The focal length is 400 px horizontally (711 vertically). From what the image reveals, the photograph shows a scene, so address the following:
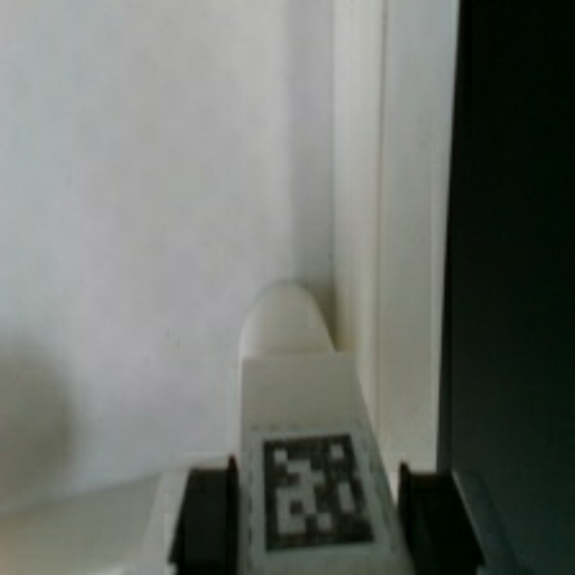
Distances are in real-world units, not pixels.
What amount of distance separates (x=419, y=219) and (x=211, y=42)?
0.226ft

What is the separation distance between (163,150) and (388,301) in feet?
0.243

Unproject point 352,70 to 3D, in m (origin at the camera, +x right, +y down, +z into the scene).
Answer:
(0.017, -0.034, 0.114)

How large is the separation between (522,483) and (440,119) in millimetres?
115

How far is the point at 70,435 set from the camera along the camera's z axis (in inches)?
5.41

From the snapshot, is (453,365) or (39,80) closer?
(39,80)

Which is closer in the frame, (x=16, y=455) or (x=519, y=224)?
(x=16, y=455)

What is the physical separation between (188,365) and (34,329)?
48mm

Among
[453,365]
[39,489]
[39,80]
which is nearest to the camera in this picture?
[39,80]

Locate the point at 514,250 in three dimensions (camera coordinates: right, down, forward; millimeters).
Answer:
(86, -7, 158)

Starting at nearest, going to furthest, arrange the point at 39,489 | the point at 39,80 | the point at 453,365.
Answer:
the point at 39,80, the point at 39,489, the point at 453,365

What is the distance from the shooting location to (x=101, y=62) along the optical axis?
0.119 metres

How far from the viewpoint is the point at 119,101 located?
4.79 inches

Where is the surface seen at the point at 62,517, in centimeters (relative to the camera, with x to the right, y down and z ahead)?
(-7.7, 4.5, 13.8)

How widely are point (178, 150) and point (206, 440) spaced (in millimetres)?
59

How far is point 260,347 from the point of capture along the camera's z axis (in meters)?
0.129

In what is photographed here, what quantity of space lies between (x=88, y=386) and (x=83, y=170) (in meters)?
0.041

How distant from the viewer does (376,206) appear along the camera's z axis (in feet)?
0.378

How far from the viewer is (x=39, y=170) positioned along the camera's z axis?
12.1 centimetres

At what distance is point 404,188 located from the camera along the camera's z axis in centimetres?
11.6

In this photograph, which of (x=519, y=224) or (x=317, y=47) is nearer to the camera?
(x=317, y=47)

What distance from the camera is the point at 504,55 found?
14.3cm

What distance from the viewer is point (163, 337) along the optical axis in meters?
0.137
